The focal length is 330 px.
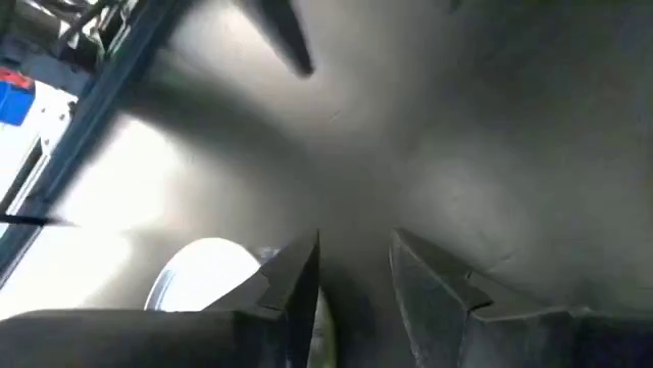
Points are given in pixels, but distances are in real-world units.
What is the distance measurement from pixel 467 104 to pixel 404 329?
0.079 meters

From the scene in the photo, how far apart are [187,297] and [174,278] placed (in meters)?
0.014

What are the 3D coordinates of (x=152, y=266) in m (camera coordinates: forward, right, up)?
(0.196, -0.105, -0.047)

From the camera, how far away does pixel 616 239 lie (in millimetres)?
84

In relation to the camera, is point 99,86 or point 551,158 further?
point 99,86

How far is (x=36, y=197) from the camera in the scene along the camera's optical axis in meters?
0.312

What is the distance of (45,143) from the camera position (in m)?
0.302

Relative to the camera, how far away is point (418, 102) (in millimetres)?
124

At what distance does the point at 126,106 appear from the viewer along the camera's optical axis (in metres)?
0.264

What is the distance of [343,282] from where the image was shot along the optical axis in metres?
0.124

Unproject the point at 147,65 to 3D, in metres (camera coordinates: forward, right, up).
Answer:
(0.259, -0.143, 0.096)

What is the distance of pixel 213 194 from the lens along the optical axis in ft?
0.586

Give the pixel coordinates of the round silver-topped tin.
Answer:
(209,271)

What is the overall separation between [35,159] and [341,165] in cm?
34.5

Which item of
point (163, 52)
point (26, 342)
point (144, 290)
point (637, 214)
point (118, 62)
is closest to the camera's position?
point (26, 342)

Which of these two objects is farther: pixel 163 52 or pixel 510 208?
pixel 163 52

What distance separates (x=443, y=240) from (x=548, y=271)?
3.0cm

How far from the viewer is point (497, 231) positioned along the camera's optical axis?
0.100m
